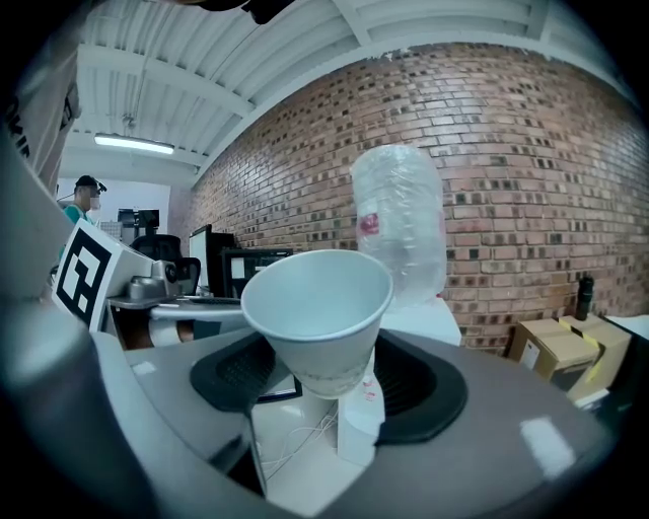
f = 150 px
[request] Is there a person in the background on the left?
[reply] Yes, there is.
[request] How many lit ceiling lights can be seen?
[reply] There is one lit ceiling light.
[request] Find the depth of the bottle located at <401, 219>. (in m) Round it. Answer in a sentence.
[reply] The camera is 0.32 metres from the bottle located at <401, 219>.
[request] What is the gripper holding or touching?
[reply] A white paper cup.
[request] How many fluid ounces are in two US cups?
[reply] Two US cups hold 16 US fluid ounces.
